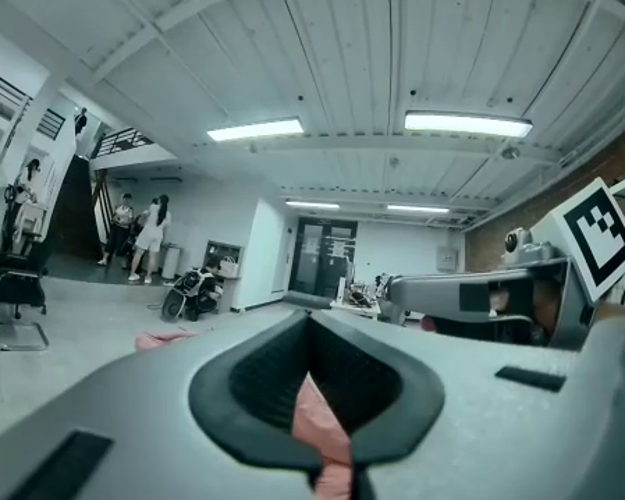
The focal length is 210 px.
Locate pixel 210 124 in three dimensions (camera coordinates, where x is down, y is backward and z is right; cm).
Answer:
(-177.1, -250.4, -148.9)

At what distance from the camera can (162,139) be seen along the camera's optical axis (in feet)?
8.585

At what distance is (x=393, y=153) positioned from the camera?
2779 millimetres

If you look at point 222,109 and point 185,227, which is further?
point 185,227

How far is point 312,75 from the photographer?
1.576m

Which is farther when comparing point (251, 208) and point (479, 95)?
point (251, 208)

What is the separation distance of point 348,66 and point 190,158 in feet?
10.290

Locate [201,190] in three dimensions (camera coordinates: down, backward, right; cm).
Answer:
(-133.3, -441.3, -261.6)

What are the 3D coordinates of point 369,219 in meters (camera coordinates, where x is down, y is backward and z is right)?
(-0.765, -5.279, 1.474)

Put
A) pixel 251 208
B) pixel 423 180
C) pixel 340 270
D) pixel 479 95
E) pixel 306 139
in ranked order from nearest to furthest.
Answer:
pixel 479 95
pixel 306 139
pixel 423 180
pixel 251 208
pixel 340 270

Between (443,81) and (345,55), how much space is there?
0.951 m

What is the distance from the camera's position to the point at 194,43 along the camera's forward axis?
117.6cm

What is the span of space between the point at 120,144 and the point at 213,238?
3.837 meters

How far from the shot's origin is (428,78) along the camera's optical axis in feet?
4.532

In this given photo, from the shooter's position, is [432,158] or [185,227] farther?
[185,227]

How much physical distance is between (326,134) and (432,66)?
1564 mm

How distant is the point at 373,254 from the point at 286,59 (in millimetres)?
4606

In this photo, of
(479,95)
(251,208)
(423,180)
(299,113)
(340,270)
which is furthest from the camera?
(340,270)

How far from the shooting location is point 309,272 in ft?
18.294

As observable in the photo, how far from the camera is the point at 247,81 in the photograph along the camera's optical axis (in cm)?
169.1

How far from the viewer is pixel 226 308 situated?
3.863 m

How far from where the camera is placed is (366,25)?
0.996 meters

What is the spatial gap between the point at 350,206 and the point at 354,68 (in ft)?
11.610
